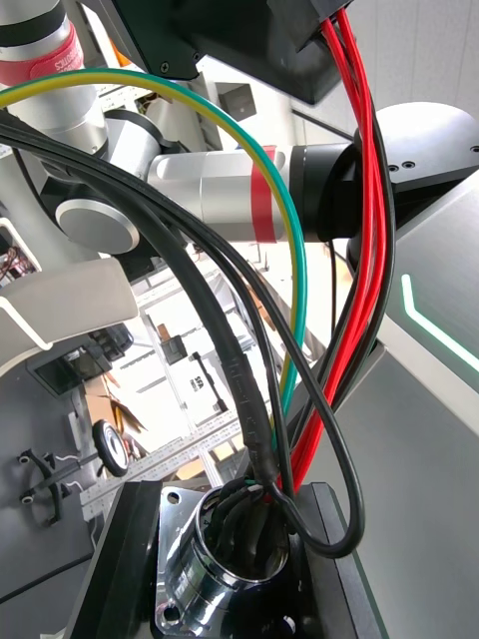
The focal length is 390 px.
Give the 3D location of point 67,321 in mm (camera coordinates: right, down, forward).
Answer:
(-556, 13, 1286)

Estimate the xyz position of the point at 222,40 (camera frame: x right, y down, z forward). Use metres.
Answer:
(-0.005, -0.096, 0.134)

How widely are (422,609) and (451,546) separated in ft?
0.08

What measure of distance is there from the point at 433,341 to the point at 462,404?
0.03 metres

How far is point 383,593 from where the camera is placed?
0.15 metres

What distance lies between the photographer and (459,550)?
14.2cm

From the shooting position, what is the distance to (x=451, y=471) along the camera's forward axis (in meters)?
0.15

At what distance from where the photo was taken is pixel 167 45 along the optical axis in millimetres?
140

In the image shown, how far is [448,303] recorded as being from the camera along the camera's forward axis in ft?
0.62

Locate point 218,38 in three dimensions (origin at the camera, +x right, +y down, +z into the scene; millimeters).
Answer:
(-6, -97, 134)

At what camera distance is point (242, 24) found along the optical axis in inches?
5.36

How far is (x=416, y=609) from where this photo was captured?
14.1 centimetres

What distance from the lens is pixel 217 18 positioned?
136 millimetres

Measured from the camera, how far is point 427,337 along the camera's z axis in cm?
18.1
